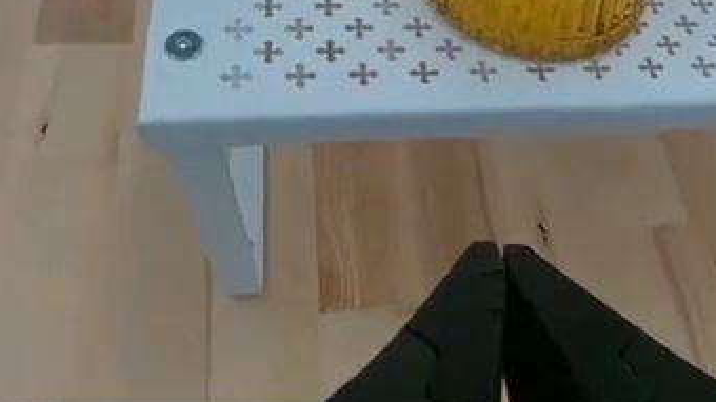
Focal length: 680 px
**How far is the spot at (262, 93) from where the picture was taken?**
around 17.4 centimeters

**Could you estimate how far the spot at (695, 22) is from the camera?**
around 19.0 centimeters

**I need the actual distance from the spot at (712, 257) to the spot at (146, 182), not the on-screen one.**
around 26.0 centimeters

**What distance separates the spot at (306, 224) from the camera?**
around 30.8 centimeters

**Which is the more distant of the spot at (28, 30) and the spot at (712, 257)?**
the spot at (28, 30)

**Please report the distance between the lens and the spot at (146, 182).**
around 31.7 centimeters

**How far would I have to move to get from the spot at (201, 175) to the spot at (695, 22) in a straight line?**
around 15.0 centimeters

